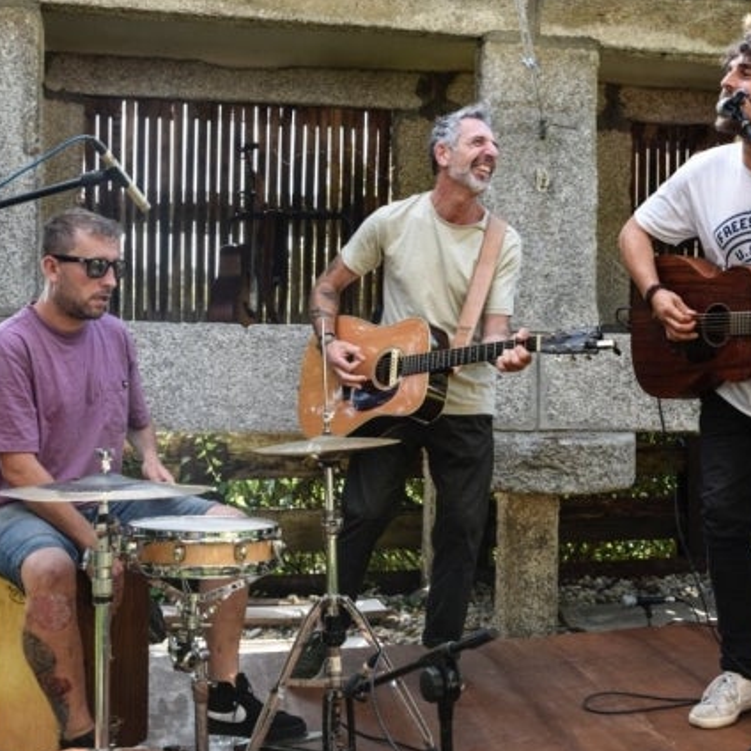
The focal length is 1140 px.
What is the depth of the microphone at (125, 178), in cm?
346.3
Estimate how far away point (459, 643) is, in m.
2.562
